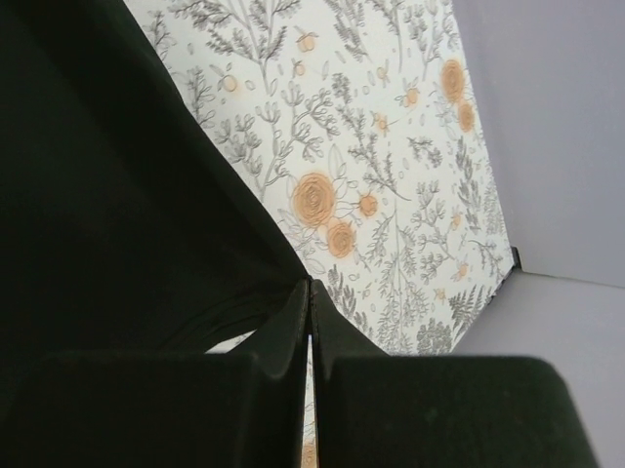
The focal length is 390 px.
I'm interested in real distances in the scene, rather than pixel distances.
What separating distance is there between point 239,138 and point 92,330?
0.134 meters

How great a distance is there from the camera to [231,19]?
0.741 ft

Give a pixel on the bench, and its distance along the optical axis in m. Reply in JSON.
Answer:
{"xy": [391, 195], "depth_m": 0.331}

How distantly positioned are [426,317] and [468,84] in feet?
0.785

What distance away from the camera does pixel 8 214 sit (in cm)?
15.1

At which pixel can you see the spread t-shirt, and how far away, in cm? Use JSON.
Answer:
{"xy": [98, 195], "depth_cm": 16.7}

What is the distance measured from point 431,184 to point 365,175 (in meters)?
0.089

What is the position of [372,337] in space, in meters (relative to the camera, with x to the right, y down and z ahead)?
(0.052, 0.087, 0.336)

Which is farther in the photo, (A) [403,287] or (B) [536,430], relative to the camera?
(A) [403,287]

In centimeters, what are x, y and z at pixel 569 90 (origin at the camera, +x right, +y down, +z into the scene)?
(24.0, -13.8, 35.4)

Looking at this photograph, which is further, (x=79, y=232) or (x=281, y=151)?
(x=281, y=151)

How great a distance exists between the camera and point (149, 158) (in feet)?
0.572

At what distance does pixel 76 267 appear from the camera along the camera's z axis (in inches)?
6.54

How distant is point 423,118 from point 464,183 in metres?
0.094

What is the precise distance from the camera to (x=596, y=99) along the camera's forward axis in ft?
1.128

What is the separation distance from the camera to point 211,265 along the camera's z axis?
0.196 metres

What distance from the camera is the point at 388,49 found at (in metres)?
0.310

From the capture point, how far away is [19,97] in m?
0.148
